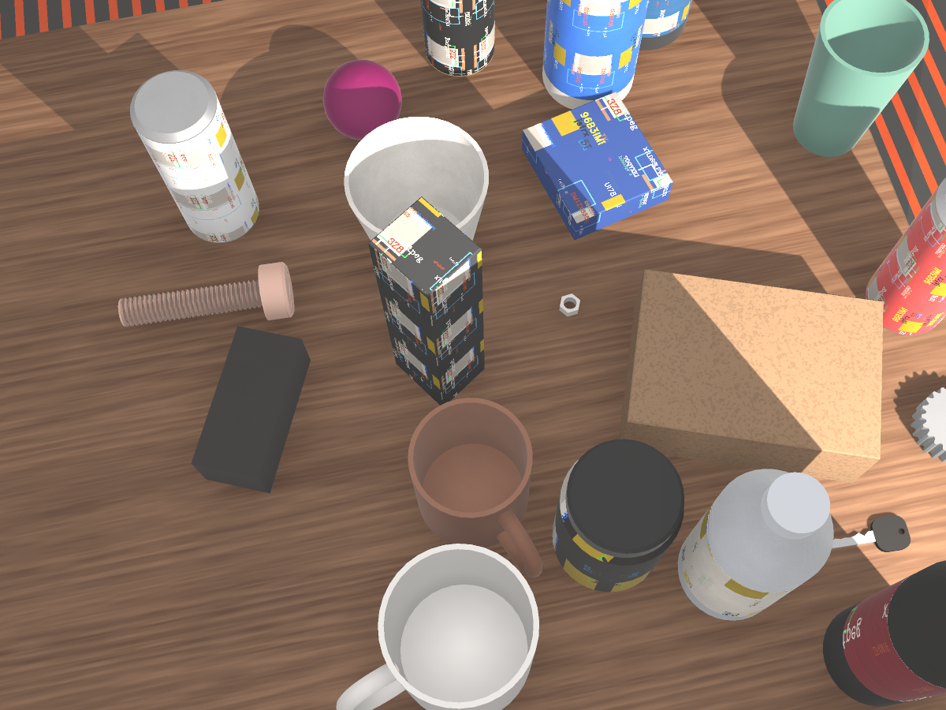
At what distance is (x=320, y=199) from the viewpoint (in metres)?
0.77

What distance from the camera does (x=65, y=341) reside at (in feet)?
2.40

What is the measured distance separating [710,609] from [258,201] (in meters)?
0.41

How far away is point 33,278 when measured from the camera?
75.2 centimetres

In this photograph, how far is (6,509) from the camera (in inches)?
27.13

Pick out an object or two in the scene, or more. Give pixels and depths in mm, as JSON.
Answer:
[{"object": "mug", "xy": [474, 476], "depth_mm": 687}, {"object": "bottle", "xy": [757, 543], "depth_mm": 534}]

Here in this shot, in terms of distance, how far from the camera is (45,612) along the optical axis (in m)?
0.66

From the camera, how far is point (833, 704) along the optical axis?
634mm

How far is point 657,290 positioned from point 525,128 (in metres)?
0.17

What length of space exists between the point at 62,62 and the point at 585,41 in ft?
1.33

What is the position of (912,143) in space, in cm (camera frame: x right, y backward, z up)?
(69.6, -168.5, 33.5)

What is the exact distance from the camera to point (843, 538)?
0.67m

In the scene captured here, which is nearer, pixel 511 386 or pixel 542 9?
pixel 511 386

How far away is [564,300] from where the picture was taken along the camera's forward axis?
2.396 ft

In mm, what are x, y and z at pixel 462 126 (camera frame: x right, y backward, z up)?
(-8, -793, 170)

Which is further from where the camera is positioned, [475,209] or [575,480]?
[475,209]

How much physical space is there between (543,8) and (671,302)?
294 millimetres

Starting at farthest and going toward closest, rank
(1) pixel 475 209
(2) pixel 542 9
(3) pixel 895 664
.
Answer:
(2) pixel 542 9, (1) pixel 475 209, (3) pixel 895 664
